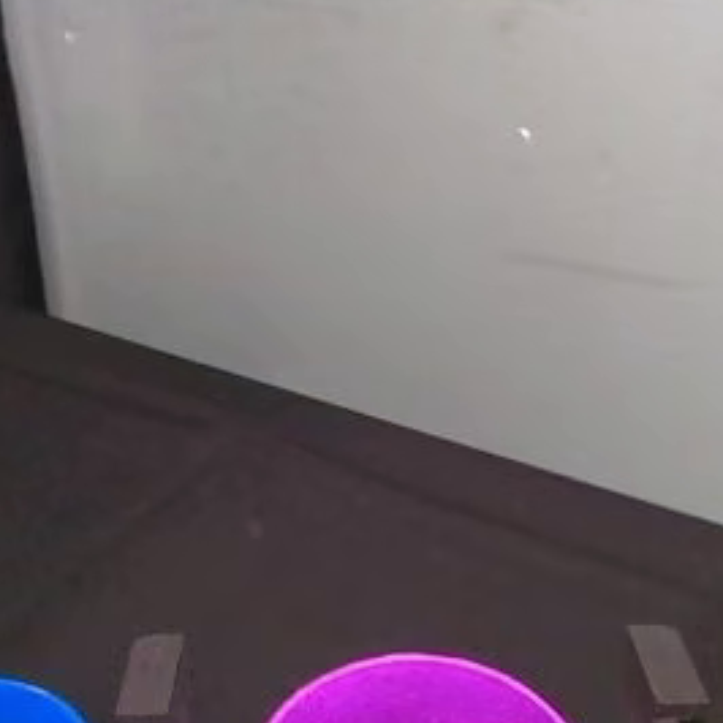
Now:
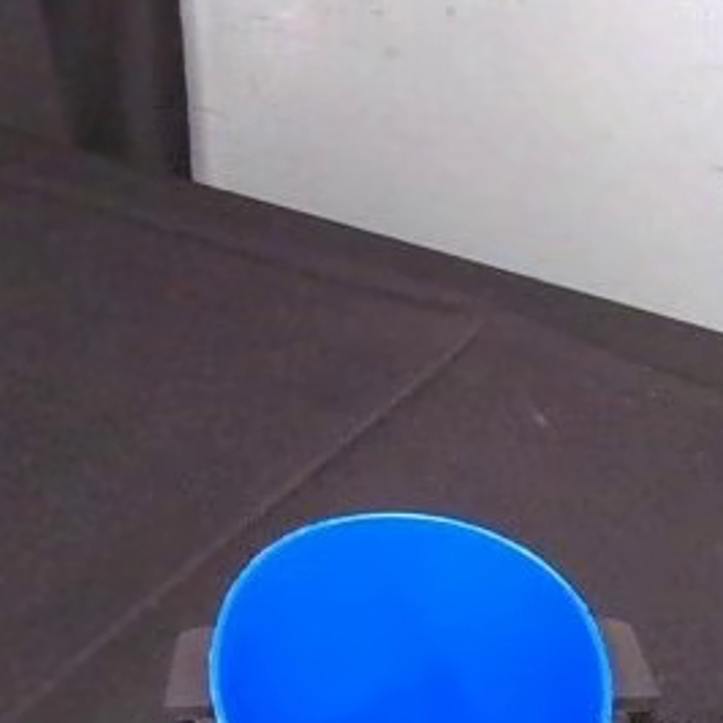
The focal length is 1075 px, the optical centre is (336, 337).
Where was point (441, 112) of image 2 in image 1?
[263, 206]
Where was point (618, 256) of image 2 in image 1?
[428, 336]
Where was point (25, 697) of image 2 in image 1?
out of view
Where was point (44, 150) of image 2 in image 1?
out of view
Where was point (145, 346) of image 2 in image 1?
out of view
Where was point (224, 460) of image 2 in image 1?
out of view
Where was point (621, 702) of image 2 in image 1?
on the gripper
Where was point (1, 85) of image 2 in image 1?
out of view
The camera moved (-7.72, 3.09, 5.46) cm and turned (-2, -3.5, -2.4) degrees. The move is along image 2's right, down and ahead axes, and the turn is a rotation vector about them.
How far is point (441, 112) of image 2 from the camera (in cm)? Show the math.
In image 1: (263, 206)
Lens distortion: small
Corrected for the turn = (263, 206) rotated by (2, 3.5, 2.4) degrees = (335, 166)
Disparity in x = 335 - 441 = -106 px
Pixels from centre = 335 - 336 = -1 px
Depth = (focal length × move right - pixels from centre × move ahead) / disparity = (1075 × (-7.72) - (-1) × 5.46) / (-106) = (-8299 - (-5.46)) / (-106) = -8293.54 / (-106) = 78.2 cm
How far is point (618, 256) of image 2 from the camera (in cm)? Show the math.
In image 1: (428, 336)
Lens distortion: small
Corrected for the turn = (428, 336) rotated by (2, 3.5, 2.4) degrees = (495, 304)
Disparity in x = 495 - 618 = -123 px
Pixels from centre = 495 - 336 = 159 px
Depth = (focal length × move right - pixels from centre × move ahead) / disparity = (1075 × (-7.72) - 159 × 5.46) / (-123) = (-8299 - 868.14) / (-123) = -9167.14 / (-123) = 74.5 cm
